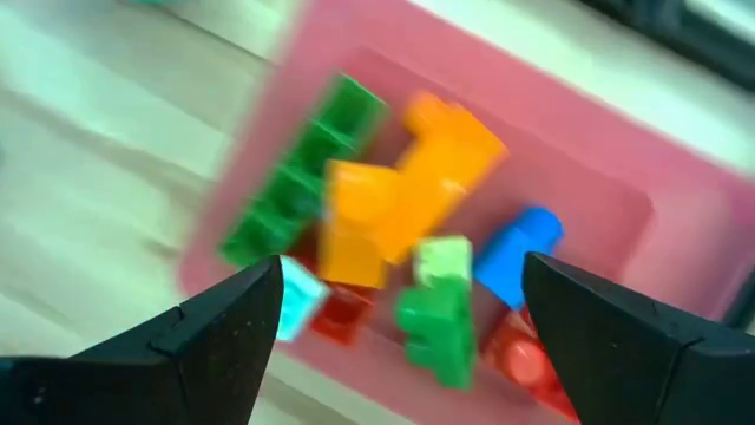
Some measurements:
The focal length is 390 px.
Split the photo with one vertical cut so the blue block at (533, 235) and the green block at (336, 131) land in different parts: is the blue block at (533, 235) in the right or left part? -> right
A list of the two items meant to run from right to left was accidentally written left to right. Which item heads that mistaken list, the blue block at (533, 235) or the green block at (336, 131)? -> the green block
Zoomed in at the top of this image and scrolling down, which of the blue block at (533, 235) or the green block at (336, 131) comes into view first? -> the green block
